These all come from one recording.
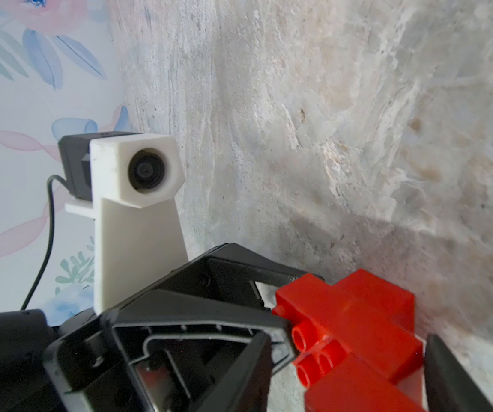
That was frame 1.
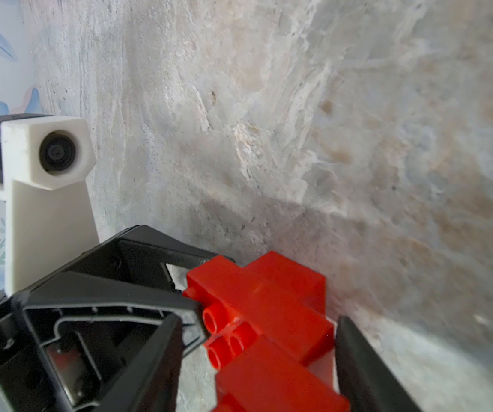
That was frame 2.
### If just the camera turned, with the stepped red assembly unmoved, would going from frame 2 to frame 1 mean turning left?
Yes.

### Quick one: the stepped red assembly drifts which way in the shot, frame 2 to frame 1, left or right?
Right.

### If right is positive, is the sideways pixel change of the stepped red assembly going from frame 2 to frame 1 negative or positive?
Positive.

